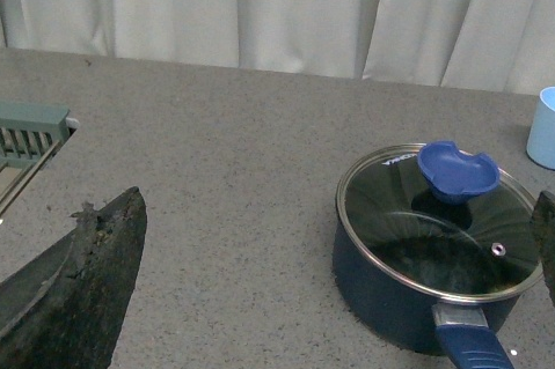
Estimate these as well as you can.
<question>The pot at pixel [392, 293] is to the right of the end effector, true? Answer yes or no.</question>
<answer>yes</answer>
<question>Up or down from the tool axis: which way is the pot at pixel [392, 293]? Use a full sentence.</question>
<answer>To aim directly at the pot at pixel [392, 293], the end effector must shift, in its own frame, down.</answer>
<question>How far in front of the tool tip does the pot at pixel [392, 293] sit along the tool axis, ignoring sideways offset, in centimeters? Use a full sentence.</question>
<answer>The forward offset of the pot at pixel [392, 293] from the gripper's fingertips along the approach axis is 14.5 centimeters.</answer>
